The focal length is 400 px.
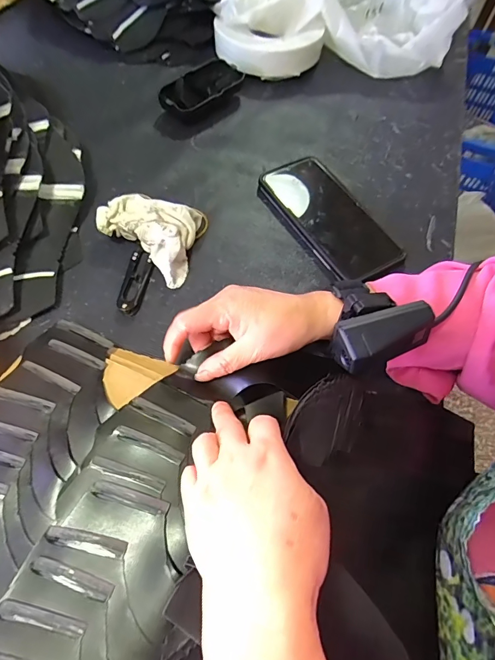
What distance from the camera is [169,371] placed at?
0.316 metres

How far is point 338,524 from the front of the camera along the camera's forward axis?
25.4 centimetres

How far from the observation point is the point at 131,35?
1.718 feet

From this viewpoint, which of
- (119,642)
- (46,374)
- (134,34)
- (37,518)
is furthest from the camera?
(134,34)

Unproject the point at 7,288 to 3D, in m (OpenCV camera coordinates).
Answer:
(-0.200, -0.035, 0.331)

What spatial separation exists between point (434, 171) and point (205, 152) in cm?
26.4

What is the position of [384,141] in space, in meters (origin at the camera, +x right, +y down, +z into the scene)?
(0.166, -0.229, 0.482)

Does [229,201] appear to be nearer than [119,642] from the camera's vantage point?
No

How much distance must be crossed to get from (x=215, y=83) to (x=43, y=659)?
21.96 inches

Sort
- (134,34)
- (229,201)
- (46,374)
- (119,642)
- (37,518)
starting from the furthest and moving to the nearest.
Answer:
(134,34) → (229,201) → (46,374) → (37,518) → (119,642)

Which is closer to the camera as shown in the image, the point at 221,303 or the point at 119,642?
the point at 119,642

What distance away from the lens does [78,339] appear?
318 millimetres

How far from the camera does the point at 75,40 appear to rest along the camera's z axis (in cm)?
53.9

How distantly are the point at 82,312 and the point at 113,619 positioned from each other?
0.750 ft

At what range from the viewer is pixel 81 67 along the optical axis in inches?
20.44

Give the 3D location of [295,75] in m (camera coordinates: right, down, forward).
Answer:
(0.064, -0.339, 0.530)

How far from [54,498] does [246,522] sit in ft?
0.480

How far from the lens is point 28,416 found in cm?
28.2

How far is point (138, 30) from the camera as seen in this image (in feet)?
1.714

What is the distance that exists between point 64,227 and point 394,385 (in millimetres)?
334

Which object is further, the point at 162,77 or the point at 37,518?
the point at 162,77

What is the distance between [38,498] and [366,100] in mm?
561

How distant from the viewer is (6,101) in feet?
1.204
